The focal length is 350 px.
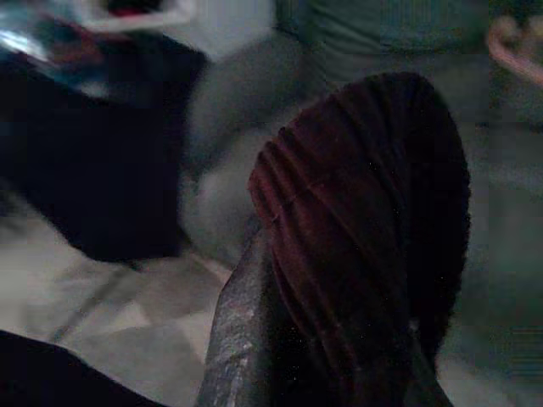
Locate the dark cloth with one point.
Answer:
(365, 220)

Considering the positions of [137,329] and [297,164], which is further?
[137,329]

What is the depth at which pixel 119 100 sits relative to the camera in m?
0.431

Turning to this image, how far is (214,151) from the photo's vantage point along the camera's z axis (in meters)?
0.663

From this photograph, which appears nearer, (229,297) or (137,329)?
(229,297)

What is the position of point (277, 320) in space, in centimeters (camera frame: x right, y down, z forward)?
(0.1, 2.0, 5.8)

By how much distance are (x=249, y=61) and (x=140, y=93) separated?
0.417 meters

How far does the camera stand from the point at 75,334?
861mm

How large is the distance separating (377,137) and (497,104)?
94.8cm

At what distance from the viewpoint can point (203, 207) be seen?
66.8cm

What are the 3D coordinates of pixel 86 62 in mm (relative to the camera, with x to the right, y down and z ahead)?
(-232, -179, 424)

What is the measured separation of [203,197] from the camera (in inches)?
25.95

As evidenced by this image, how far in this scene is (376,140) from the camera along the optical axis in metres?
0.064

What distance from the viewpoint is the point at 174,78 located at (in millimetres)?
448

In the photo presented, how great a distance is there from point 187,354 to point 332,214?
2.836ft

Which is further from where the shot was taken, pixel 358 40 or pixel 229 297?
pixel 358 40

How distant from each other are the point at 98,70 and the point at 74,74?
3.0 cm

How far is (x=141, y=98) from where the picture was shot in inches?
17.08
